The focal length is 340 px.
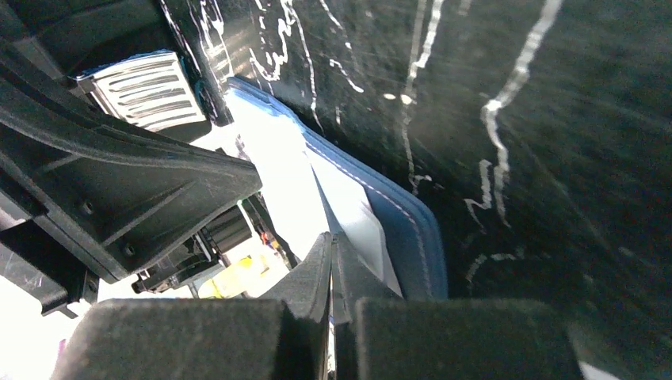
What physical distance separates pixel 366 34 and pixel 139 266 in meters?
0.15

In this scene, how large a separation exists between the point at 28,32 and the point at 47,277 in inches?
7.40

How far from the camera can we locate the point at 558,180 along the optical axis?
0.05 m

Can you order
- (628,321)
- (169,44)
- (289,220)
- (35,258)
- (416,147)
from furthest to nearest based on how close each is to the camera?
(169,44) → (289,220) → (35,258) → (416,147) → (628,321)

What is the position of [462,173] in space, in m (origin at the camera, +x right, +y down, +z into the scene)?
(0.025, -0.004, 0.068)

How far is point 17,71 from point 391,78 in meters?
0.15

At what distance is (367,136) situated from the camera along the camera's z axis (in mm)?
93

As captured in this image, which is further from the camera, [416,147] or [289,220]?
[289,220]

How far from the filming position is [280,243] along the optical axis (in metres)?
0.38

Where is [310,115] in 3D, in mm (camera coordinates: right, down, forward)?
(-9, -27, 120)

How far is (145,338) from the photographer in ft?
0.10

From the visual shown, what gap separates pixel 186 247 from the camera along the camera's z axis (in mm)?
381

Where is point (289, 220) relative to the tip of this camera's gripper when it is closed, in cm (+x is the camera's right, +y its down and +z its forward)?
(-2.3, -0.5, 3.3)

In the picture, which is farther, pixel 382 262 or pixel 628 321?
pixel 382 262

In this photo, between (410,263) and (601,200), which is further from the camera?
(410,263)

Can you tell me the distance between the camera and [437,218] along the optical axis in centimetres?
8.4

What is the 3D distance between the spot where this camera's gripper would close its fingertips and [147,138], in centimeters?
9.9

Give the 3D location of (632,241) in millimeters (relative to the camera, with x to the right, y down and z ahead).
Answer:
(40, 6, 45)

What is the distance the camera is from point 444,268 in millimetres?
88

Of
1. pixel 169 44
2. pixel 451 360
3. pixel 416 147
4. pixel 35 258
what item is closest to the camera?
pixel 451 360

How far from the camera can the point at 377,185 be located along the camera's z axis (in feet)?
0.30

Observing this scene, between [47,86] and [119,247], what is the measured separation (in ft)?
0.24

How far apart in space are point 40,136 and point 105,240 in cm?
5.1

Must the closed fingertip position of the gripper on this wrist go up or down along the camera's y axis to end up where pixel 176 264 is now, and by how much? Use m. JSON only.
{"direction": "down", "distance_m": 0.058}

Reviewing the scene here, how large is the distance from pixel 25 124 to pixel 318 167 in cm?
9.9

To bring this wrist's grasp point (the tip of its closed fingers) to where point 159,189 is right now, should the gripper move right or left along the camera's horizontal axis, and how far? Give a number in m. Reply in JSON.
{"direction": "left", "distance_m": 0.082}

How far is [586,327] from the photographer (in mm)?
60
